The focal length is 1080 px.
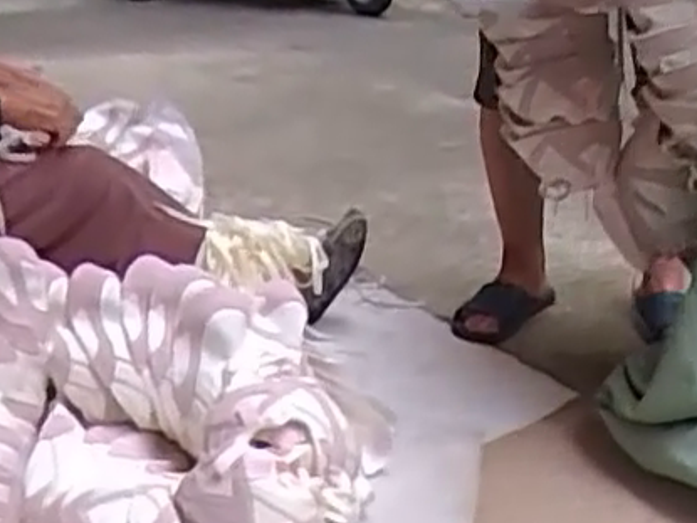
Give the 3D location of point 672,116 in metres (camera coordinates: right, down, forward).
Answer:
(0.377, -0.169, 1.221)

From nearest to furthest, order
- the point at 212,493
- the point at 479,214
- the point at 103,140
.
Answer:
the point at 212,493, the point at 103,140, the point at 479,214

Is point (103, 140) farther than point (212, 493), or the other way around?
point (103, 140)

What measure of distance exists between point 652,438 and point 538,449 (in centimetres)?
22.9

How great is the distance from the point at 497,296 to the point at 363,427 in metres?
0.43

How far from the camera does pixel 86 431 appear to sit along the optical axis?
123.4 centimetres

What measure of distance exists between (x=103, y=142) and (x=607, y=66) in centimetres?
74.9

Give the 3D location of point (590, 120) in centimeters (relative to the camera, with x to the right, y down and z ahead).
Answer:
(30.6, -18.0, 134.5)

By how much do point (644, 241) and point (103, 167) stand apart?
0.74m

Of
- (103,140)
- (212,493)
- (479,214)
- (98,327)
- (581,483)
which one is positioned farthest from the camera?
(479,214)

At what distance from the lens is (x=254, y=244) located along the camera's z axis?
1.58m

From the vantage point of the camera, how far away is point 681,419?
4.109ft

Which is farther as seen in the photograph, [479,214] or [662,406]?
[479,214]

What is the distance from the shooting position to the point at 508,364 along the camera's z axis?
5.325 ft

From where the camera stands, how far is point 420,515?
123.3cm

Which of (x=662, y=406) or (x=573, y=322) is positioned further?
(x=573, y=322)

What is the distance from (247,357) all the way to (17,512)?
0.909 feet

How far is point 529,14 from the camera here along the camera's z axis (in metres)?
1.38

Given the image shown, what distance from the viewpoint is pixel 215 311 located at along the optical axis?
4.027 feet

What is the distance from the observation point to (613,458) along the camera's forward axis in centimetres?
140.4

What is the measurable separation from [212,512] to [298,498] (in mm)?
80

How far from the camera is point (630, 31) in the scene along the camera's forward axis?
4.357ft

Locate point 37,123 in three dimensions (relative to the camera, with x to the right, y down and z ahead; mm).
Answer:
(-401, -181, 1507)
